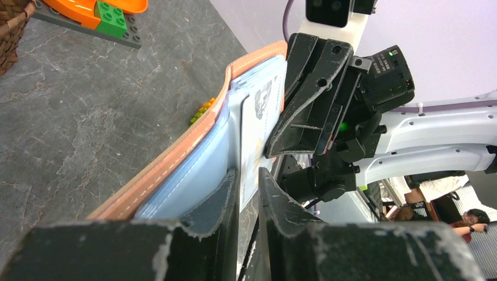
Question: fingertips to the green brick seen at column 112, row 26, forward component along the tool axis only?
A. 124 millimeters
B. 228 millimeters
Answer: B.

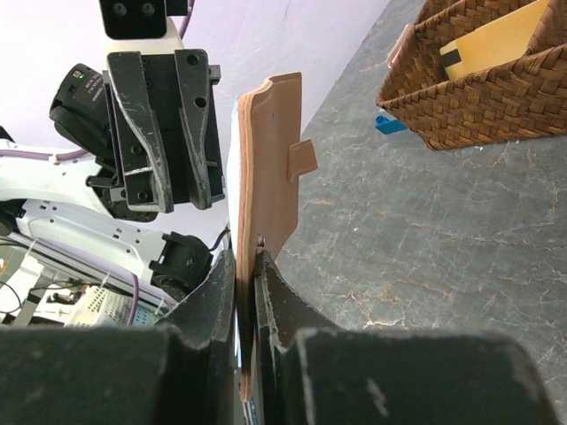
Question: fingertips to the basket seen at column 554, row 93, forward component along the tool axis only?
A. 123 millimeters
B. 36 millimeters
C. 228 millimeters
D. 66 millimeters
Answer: A.

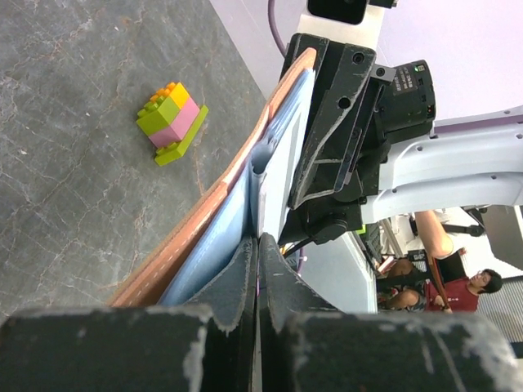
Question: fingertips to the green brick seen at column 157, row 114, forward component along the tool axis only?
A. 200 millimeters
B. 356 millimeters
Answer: A.

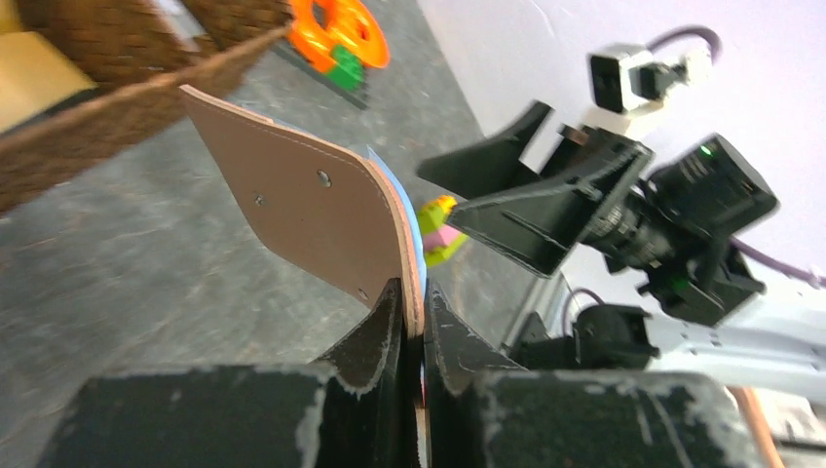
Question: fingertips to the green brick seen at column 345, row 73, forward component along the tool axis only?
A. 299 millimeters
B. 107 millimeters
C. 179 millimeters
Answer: A.

